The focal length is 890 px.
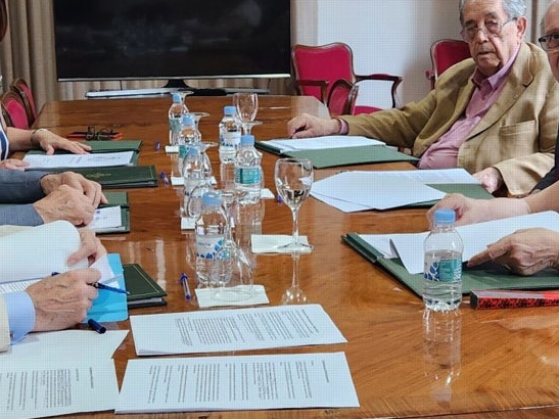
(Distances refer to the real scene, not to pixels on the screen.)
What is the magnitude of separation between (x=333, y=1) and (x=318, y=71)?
2.11 ft

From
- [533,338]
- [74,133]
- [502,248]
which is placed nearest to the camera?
[533,338]

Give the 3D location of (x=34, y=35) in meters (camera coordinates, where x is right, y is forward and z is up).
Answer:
(-1.57, 5.62, 1.12)

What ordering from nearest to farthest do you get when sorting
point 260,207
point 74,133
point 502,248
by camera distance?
point 502,248 < point 260,207 < point 74,133

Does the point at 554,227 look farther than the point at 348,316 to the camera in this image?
Yes

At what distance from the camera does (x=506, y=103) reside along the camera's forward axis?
3058 mm

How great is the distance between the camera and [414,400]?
46.5 inches

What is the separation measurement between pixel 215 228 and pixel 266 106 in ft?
8.38

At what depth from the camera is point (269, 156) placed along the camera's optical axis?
2.86 m

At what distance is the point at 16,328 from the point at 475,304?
2.45ft

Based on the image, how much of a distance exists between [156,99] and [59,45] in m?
1.35

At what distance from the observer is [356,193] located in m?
2.28

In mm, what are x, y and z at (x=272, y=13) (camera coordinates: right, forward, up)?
(-47, 5681, 1267)

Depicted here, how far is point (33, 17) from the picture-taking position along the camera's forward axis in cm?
560

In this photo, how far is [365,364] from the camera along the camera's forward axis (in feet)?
4.21

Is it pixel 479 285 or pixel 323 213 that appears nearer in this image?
pixel 479 285

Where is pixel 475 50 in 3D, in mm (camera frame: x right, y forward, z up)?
(687, 3089, 557)

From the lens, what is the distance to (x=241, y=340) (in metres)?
1.35

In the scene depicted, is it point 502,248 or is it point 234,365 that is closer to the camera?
point 234,365

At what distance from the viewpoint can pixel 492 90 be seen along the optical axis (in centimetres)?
316

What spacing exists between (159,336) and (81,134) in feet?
6.98

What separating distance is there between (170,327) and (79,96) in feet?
15.6

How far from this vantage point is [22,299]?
137cm
